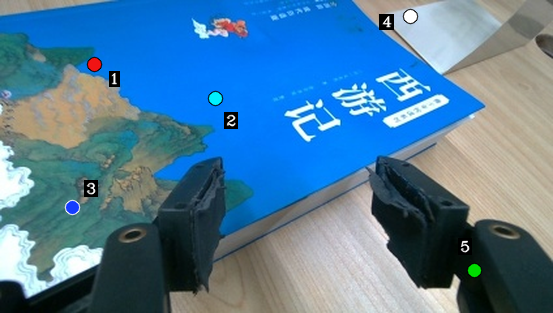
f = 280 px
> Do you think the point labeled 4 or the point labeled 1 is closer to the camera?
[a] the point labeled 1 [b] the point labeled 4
[a] the point labeled 1
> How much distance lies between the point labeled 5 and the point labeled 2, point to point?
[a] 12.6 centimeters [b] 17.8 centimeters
[a] 12.6 centimeters
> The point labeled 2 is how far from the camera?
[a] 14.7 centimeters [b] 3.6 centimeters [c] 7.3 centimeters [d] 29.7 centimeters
[a] 14.7 centimeters
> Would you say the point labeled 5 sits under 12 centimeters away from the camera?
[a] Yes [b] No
[a] Yes
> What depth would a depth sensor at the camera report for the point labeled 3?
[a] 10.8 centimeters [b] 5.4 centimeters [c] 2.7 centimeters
[a] 10.8 centimeters
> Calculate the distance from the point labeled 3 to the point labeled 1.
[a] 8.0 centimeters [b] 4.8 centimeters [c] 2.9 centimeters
[a] 8.0 centimeters
